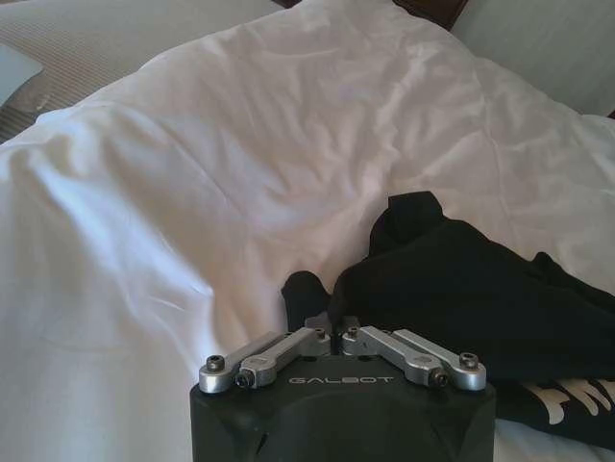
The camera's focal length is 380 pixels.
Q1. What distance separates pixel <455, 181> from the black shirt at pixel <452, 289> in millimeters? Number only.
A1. 241

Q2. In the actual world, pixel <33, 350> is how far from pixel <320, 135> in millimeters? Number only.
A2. 355

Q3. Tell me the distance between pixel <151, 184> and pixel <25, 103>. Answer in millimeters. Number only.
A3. 393

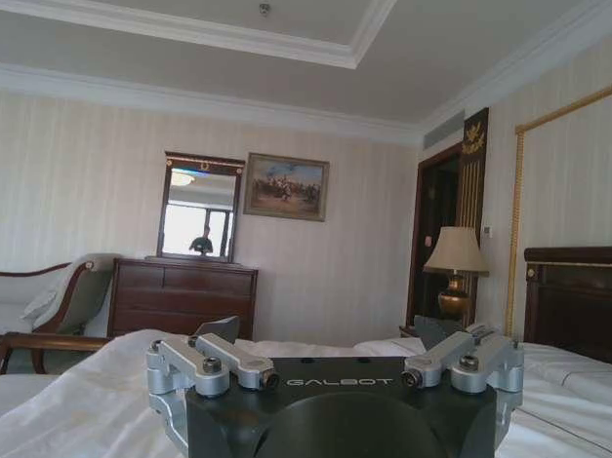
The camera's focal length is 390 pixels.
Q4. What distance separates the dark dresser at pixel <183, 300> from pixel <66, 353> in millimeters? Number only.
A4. 1108

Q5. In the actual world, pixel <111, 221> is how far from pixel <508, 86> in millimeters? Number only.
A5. 3282

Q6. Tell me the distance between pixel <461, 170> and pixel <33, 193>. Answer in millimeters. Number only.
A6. 3552

